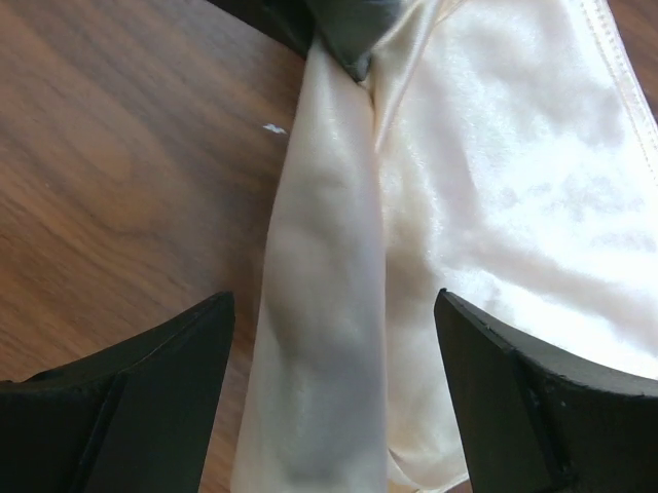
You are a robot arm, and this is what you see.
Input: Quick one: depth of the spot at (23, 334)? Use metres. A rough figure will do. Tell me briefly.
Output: Seen from the camera, the spot at (23, 334) lies at a depth of 0.18 metres.
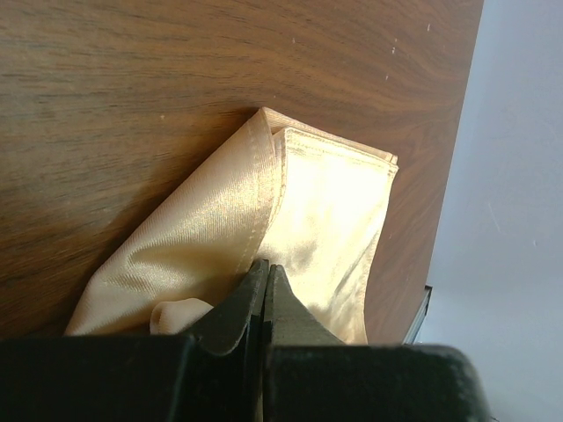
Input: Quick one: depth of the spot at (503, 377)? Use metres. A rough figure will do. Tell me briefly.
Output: Seen from the camera, the spot at (503, 377) lies at a depth of 0.74 metres.
